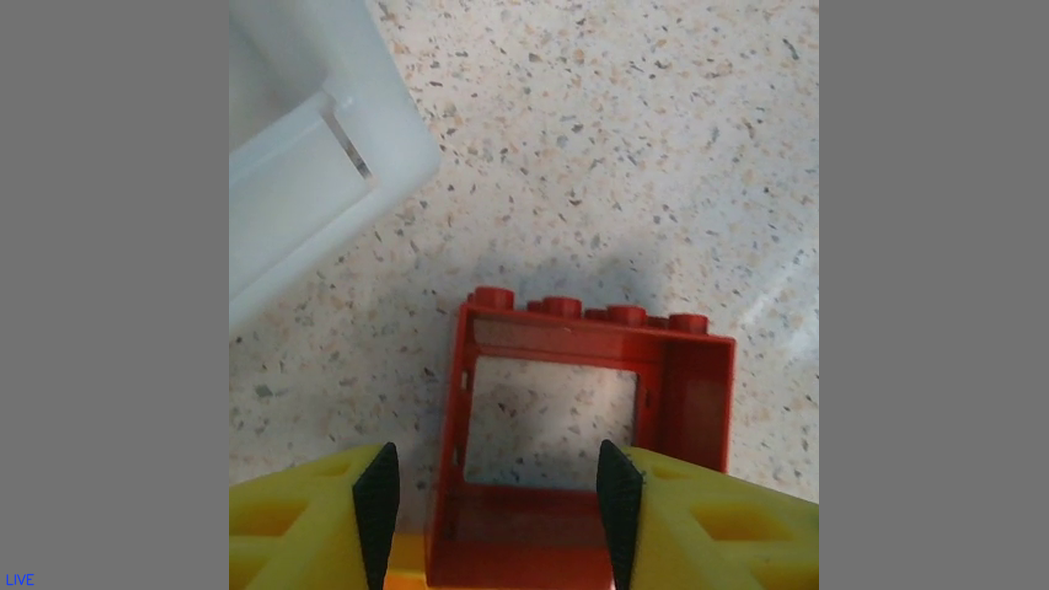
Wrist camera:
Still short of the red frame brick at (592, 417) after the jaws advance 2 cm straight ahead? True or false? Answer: True.
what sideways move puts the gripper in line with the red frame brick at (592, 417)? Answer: 2.6 cm to the right.
